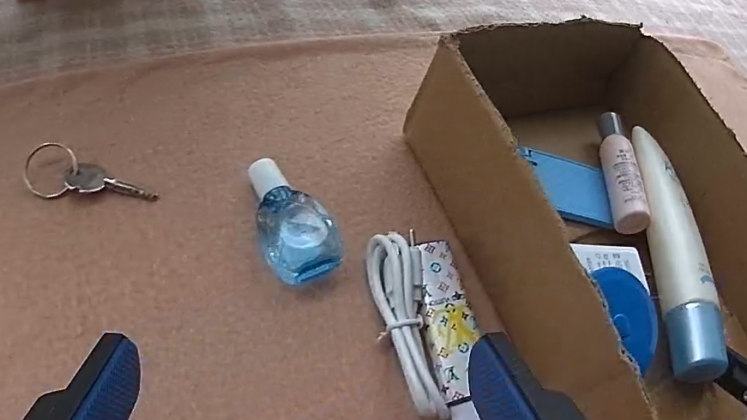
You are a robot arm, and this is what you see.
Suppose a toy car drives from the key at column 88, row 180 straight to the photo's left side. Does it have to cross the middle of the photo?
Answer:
no
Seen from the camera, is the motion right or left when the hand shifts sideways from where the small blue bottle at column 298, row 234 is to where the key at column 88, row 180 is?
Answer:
left
